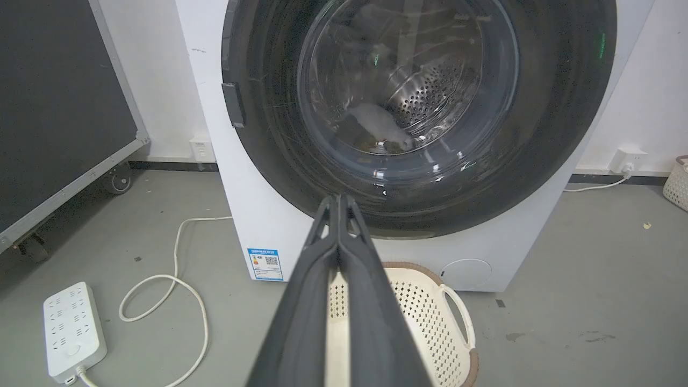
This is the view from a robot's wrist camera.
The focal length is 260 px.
**From the camera, how far is the door at <408, 97>? No need to be exact.**
approx. 0.42 m

**Please tell me the depth of the point at <151, 308> as seen from the camera. No need to be exact.**
approx. 0.61 m

**Guess how far the point at <191, 267> is from the lens. No need to be exact.**
approx. 0.71 m

**camera distance: the point at <233, 234> less than the point at <123, 350>? Return a boolean.**
false

